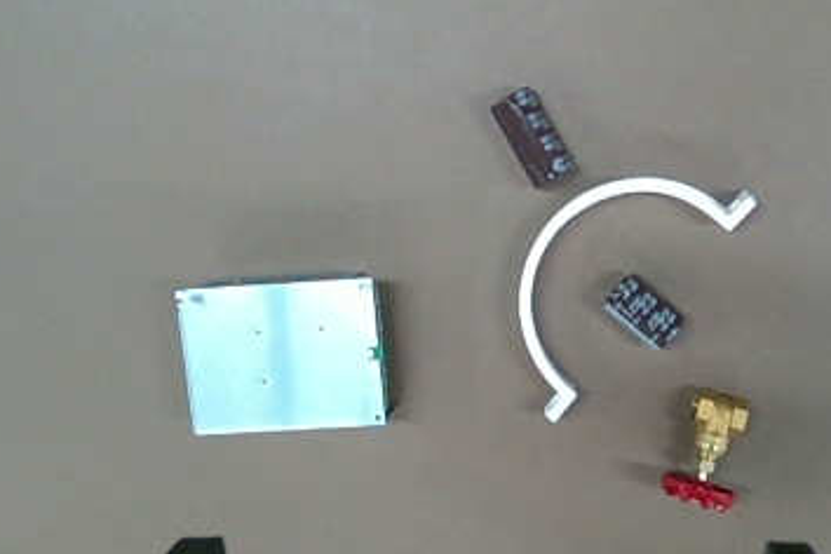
[request] Does dragging the white curved bracket leftward take it away from the middle of the image?
[reply] No
[request] Does the right half of the photo contain less or more of the white curved bracket than the left half?
[reply] More
